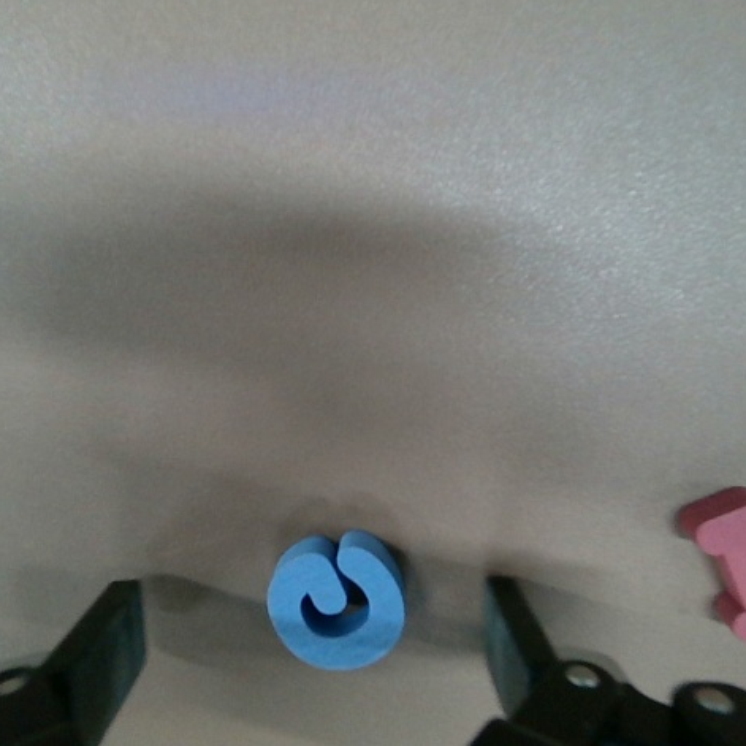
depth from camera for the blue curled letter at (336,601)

142 mm

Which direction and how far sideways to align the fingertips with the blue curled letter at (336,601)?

right 7 mm

